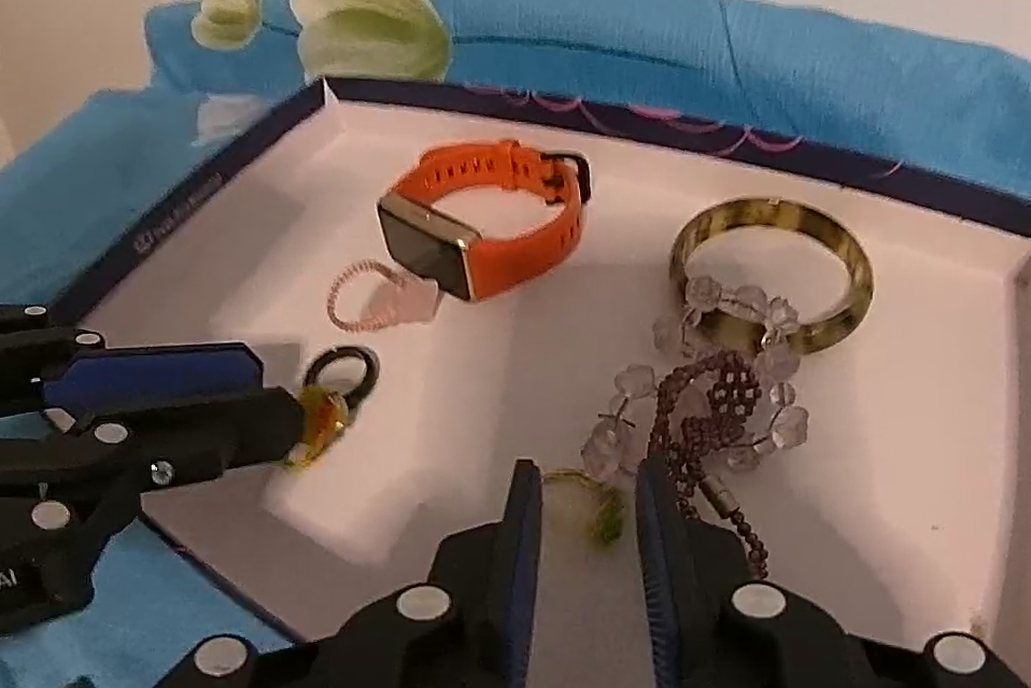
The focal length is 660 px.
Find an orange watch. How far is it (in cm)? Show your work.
Pixel: (434, 244)
Endpoints: (383, 229), (582, 213)
Span in pixels = √((582 - 383)² + (229 - 213)²) = 200 px
Physical span ≈ 6.3 cm
Distance = focal length × physical span / span in pixels = 660 × 6.3 / 200 = 20.8 cm
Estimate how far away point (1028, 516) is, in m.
0.13
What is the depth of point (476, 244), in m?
0.18
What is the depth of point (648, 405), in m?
0.17
